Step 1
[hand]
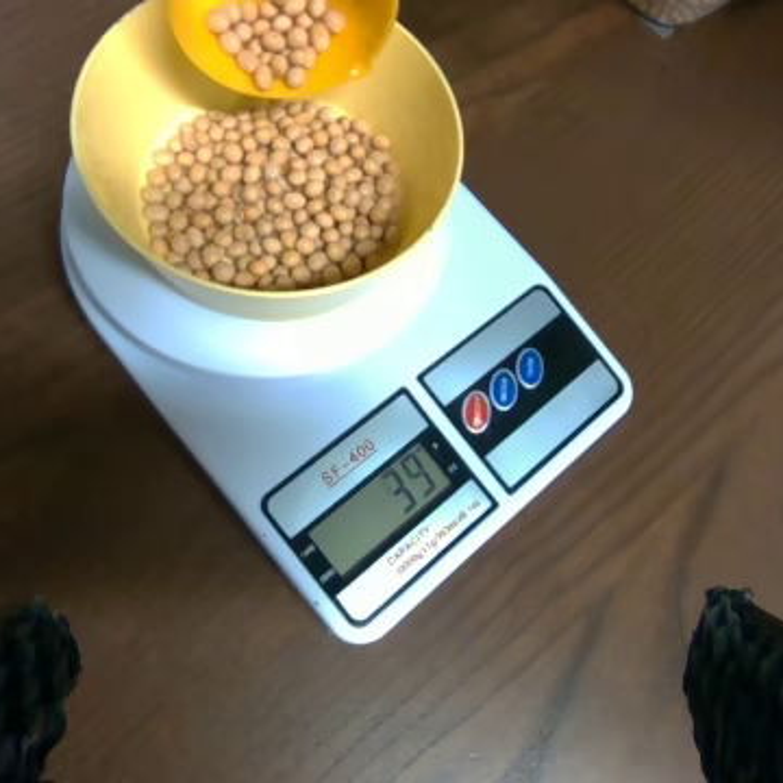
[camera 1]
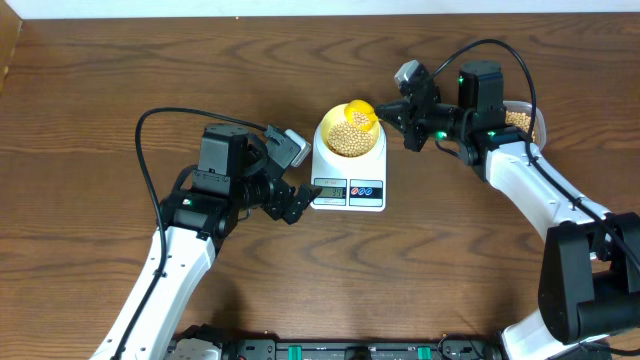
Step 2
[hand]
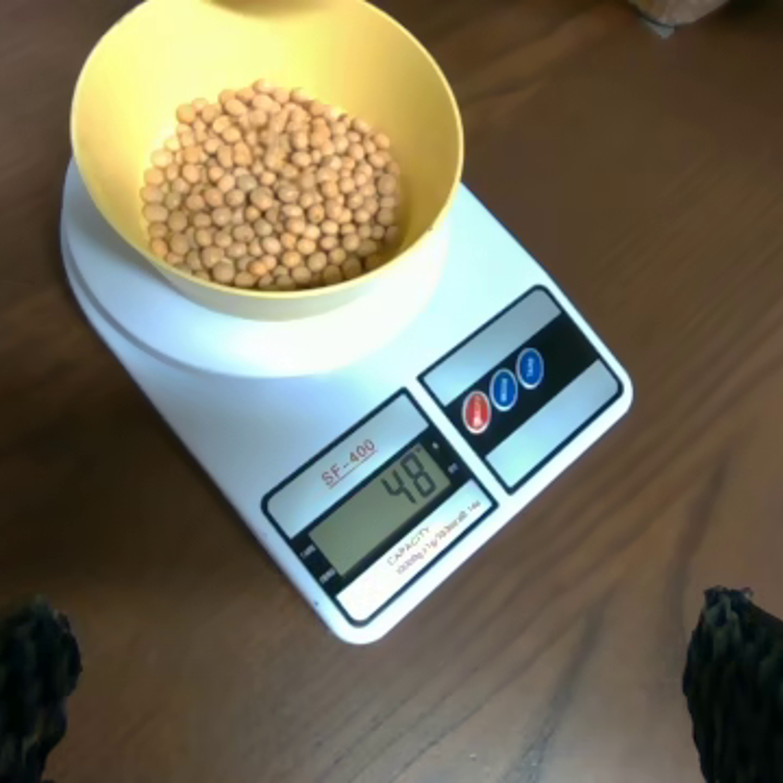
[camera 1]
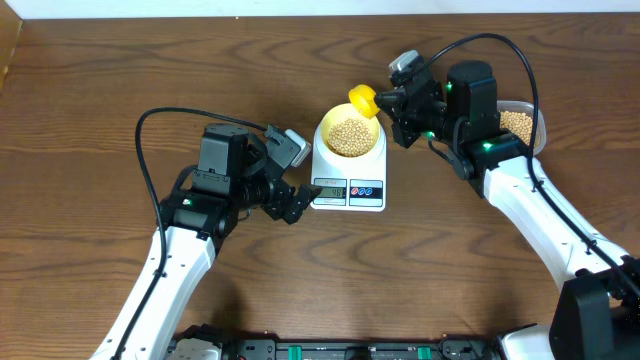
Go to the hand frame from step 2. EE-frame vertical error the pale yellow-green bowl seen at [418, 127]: Up by 47 mm.
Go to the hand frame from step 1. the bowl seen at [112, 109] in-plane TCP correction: Left by 88 mm; up by 55 mm.
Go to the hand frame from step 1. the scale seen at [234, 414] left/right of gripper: Left.
